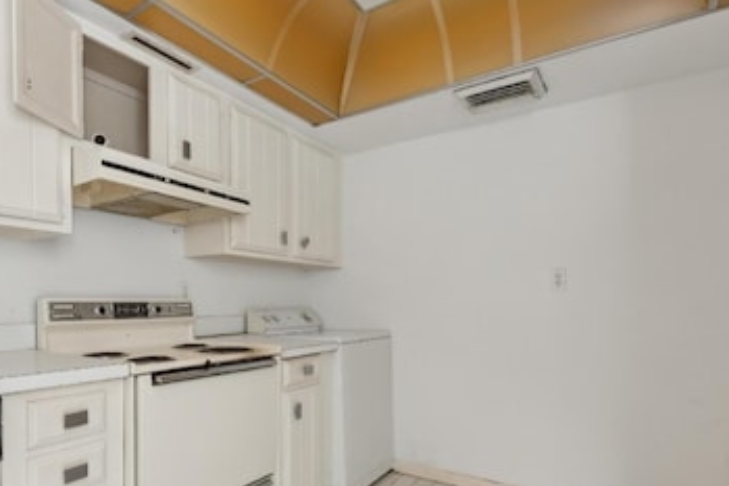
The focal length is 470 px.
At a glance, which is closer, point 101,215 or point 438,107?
point 101,215

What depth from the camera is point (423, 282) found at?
3374 mm

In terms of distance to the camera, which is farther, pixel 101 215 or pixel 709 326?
pixel 709 326

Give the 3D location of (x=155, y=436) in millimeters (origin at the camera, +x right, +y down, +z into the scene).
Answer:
(-746, 688, 1521)

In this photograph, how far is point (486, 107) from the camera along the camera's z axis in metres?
3.00

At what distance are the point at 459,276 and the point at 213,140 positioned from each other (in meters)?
1.81

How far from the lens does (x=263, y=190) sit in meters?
2.75

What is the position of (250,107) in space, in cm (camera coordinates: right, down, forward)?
(-69, -78, 269)

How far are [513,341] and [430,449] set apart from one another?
2.93 feet

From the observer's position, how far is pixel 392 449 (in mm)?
3304

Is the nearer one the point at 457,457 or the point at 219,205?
the point at 219,205

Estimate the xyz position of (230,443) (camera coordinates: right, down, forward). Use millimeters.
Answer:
(-573, 836, 1863)

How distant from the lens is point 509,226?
126 inches

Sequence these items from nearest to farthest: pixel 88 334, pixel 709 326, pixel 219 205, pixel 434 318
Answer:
pixel 88 334, pixel 219 205, pixel 709 326, pixel 434 318

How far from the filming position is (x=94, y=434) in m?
1.32

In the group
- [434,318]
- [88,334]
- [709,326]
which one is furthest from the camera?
[434,318]

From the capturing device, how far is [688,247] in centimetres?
283

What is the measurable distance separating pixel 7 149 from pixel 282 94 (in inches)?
61.5

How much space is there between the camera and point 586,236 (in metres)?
3.01

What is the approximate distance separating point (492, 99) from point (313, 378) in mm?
1836

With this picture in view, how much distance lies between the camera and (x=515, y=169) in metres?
3.19

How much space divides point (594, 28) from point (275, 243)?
6.07 ft

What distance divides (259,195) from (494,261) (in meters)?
1.52
